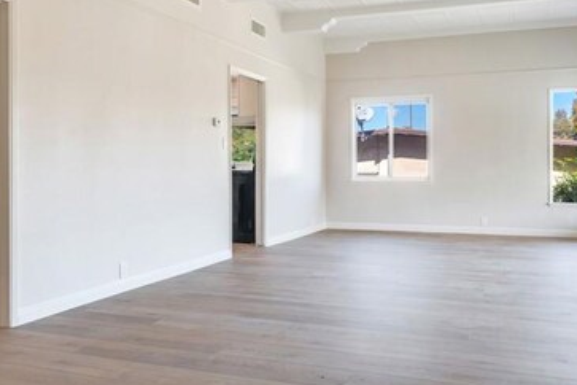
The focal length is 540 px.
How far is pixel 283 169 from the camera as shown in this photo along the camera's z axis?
294 inches

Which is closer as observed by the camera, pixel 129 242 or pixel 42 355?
pixel 42 355

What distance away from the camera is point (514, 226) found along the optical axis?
26.2 ft

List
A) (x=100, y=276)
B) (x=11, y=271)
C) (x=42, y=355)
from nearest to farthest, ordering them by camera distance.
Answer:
(x=42, y=355) → (x=11, y=271) → (x=100, y=276)

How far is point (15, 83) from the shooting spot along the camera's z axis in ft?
11.9

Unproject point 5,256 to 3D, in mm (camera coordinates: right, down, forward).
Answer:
(-1861, 419, 3674)

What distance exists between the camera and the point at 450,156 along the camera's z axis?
8312 mm

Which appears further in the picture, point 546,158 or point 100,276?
point 546,158

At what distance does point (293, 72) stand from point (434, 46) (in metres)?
2.36

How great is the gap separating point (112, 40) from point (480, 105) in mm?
5735

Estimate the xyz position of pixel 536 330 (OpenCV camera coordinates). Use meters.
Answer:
(1.58, 0.87, 3.37)

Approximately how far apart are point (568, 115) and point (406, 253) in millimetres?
3593

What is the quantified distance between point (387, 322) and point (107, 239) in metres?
2.36

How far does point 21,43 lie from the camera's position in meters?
3.67

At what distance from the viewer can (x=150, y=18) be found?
4.86 metres

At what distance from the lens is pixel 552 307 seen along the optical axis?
12.8 ft

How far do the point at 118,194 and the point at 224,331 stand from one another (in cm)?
173

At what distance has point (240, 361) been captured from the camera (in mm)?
2954

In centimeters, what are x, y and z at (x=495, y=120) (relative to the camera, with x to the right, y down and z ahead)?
(317, -111, 802)

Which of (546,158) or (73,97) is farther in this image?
(546,158)

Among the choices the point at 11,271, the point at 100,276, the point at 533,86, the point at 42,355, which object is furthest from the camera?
the point at 533,86

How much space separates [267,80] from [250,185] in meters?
1.48

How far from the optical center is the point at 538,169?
7.84m
